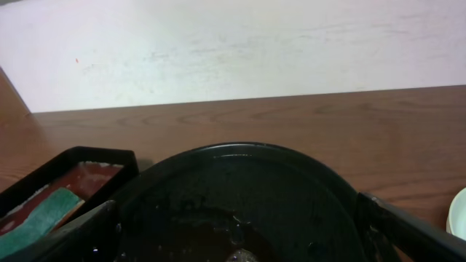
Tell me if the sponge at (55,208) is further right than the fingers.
no
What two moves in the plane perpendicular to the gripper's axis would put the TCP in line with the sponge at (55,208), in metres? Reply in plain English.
It's 0.259 metres left and 0.176 metres down.
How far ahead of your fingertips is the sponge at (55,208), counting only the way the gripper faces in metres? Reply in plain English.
Approximately 0.191 metres.
